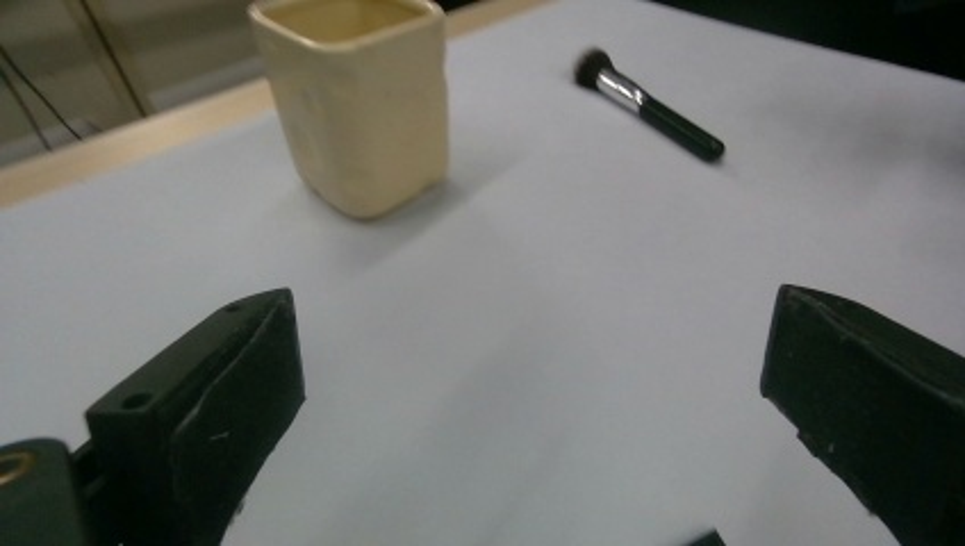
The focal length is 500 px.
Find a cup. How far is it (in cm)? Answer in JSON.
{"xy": [353, 101], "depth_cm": 24.4}
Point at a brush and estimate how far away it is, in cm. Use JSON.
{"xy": [649, 103], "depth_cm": 39.0}
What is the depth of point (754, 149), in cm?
37.5
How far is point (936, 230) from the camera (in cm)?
31.3
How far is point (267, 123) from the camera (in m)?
0.38
